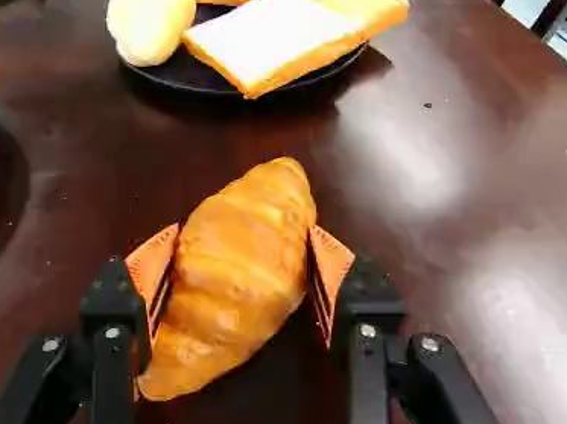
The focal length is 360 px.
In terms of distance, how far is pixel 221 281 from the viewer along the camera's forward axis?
0.503 feet

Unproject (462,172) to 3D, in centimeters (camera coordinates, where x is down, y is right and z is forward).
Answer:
(-2.8, 12.1, 26.1)

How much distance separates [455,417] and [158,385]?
10.3 centimetres

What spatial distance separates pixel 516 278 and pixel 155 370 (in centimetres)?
19.2

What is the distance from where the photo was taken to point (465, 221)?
236 millimetres

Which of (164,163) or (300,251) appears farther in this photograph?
(164,163)

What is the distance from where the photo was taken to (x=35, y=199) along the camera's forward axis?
218 millimetres

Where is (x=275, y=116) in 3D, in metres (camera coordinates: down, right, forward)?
(-0.076, -0.006, 0.282)

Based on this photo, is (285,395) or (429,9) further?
(429,9)

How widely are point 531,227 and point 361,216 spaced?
101 mm

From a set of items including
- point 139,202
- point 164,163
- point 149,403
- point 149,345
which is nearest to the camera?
point 149,345

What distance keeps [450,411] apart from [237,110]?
235mm

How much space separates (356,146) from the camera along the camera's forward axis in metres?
0.27

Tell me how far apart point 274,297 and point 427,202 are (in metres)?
0.13

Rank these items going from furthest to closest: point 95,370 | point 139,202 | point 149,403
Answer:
point 139,202 → point 149,403 → point 95,370

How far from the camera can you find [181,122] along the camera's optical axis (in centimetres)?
27.1

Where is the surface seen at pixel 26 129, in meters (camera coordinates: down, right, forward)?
(-0.062, -0.197, 0.253)

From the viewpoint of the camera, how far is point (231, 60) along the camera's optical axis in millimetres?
267

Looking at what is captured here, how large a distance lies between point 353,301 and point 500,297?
0.11 meters

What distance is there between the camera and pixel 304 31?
27.8 centimetres

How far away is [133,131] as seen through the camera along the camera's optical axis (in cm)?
26.1

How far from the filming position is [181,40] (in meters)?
0.30

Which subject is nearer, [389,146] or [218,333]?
[218,333]
